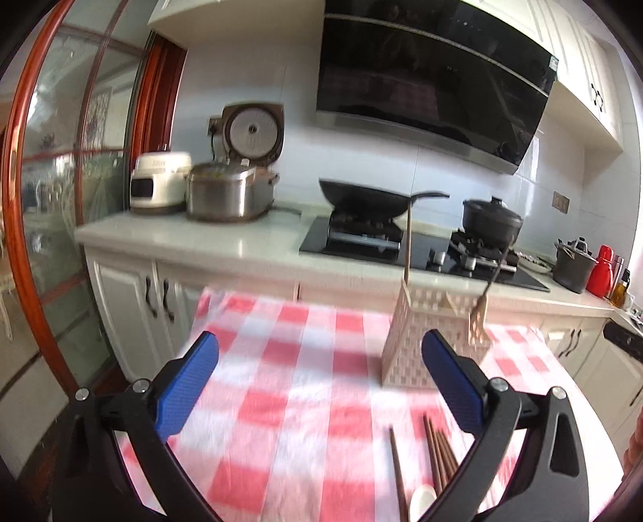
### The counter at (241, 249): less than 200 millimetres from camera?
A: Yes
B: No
B

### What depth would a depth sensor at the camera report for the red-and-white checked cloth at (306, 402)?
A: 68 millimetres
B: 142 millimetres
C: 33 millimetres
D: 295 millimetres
D

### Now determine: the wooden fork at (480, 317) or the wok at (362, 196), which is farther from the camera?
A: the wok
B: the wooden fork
A

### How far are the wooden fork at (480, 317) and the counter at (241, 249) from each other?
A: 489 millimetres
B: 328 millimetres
A

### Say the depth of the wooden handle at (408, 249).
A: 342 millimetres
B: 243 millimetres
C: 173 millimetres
A

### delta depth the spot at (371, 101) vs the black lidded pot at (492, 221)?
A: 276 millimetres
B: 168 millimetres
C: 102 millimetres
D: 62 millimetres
C

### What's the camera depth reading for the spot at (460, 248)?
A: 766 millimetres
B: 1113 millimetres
A

